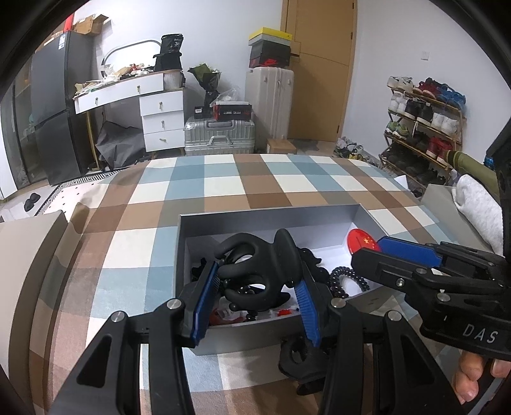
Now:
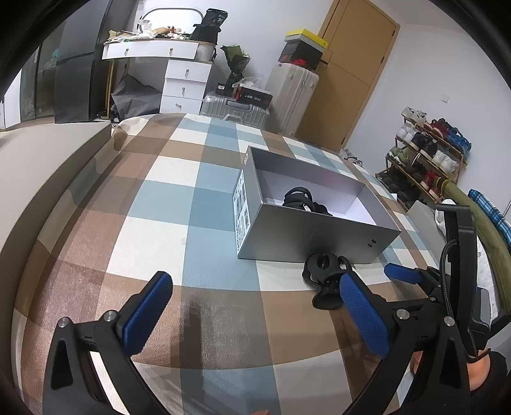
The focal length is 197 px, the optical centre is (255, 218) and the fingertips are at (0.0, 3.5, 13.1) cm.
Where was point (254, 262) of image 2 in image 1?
[215, 357]
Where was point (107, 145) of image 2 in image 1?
[66, 235]
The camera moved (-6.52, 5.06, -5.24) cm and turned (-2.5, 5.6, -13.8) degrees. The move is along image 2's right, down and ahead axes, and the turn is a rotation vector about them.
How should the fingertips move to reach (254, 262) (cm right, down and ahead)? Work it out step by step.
Same point in image 1: (215, 357)
Lens distortion: too large to triangulate
Depth by eye ≈ 17.4 cm
Right of the camera ≈ -0.2 cm
Down from the camera ≈ 4.0 cm
Offset = (right, down, depth) - fingertips = (-0.2, 4.0, 17.4) - (0.0, 3.5, 13.1) = (-0.2, 0.5, 4.3) cm
Between the fingers? no
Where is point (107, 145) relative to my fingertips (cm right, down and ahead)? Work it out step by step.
Same point in image 1: (66, 235)
Lens distortion: too large to triangulate
Depth by eye ≈ 19.4 cm
Right of the camera ≈ -19.7 cm
Down from the camera ≈ -9.7 cm
Offset = (right, down, depth) - fingertips = (-19.7, -9.7, 19.4) - (0.0, 3.5, 13.1) = (-19.7, -13.2, 6.3) cm
Between the fingers? no
